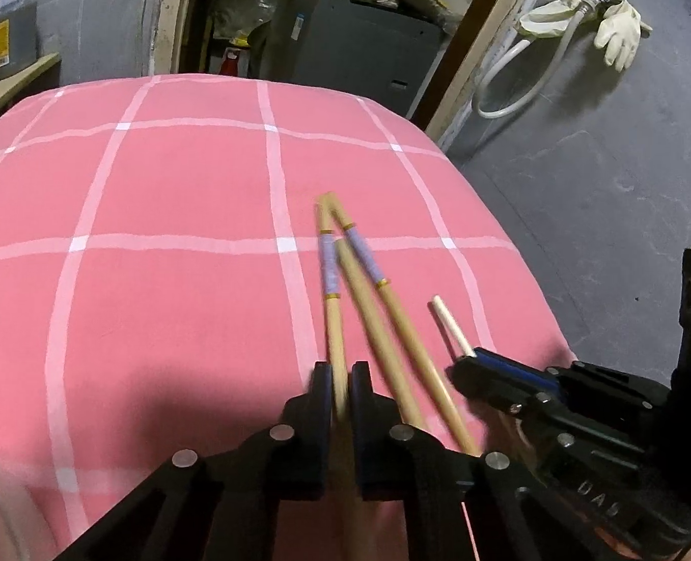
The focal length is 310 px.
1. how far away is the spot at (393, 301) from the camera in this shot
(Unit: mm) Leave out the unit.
150
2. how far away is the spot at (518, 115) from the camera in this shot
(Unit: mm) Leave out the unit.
652
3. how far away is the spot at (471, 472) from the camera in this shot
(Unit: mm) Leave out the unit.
65
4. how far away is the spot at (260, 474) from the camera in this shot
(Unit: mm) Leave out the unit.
61
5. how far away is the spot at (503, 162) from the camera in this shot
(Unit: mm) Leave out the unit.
727
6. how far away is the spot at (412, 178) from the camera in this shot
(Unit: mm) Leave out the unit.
227
